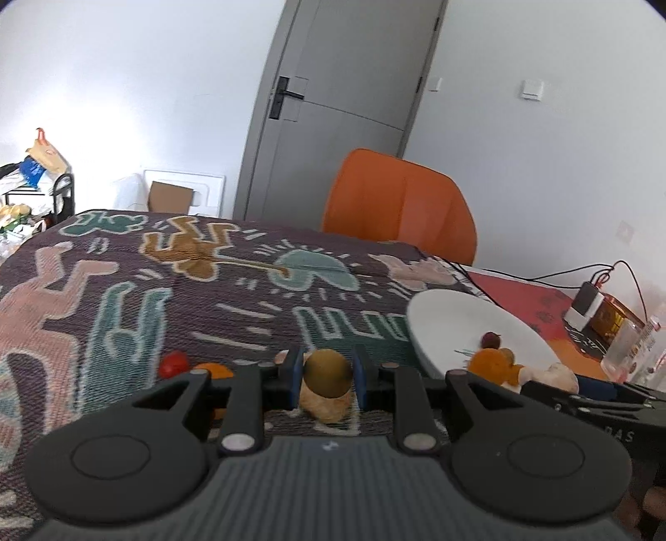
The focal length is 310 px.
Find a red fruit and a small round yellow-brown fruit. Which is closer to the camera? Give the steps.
Red fruit: pixel (174, 363), depth ≈ 18.3 cm
Small round yellow-brown fruit: pixel (327, 371), depth ≈ 12.9 cm
Comparison: 12.9 < 18.3
Closer: small round yellow-brown fruit
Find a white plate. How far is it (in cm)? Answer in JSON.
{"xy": [447, 322], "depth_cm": 33.6}
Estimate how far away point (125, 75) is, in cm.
106.2
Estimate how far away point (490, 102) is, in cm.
102.5
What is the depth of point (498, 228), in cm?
102.4
